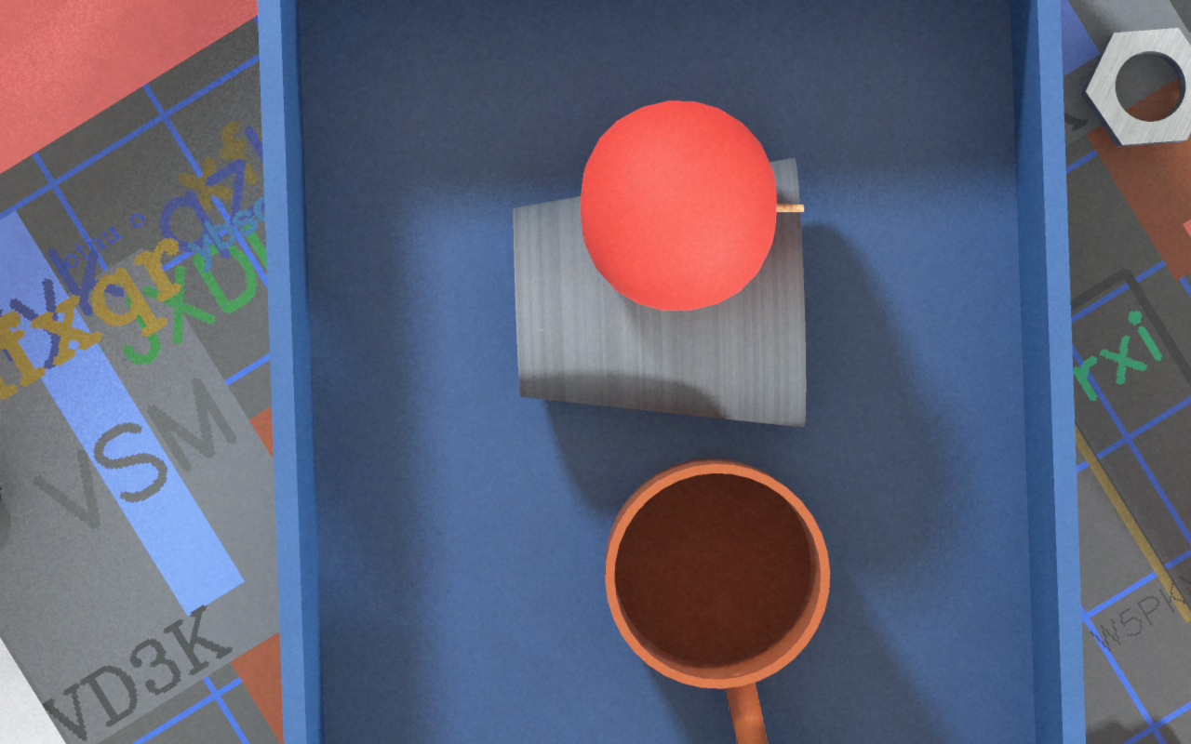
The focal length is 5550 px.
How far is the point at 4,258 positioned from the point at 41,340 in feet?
0.103

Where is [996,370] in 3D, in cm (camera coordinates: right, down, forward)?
(13.9, 0.0, 191.6)

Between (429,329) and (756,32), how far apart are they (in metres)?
0.153

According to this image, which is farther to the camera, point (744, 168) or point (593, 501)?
point (593, 501)

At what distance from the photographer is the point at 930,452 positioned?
6.287 ft

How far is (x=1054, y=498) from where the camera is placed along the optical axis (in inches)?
70.84

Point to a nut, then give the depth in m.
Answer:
[1105,87], 1.898 m

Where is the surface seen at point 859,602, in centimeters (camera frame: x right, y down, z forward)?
(9.1, 8.0, 191.7)

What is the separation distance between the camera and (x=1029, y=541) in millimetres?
1912

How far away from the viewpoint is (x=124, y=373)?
1.919 m

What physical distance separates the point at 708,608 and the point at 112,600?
206mm

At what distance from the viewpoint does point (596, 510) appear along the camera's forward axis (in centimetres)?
191.6

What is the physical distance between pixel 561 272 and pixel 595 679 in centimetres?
16.0

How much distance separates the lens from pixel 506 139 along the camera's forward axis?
6.285 ft

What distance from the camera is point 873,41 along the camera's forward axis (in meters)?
1.915

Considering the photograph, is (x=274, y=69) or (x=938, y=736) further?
(x=938, y=736)

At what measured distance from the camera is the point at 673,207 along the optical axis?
1768 millimetres
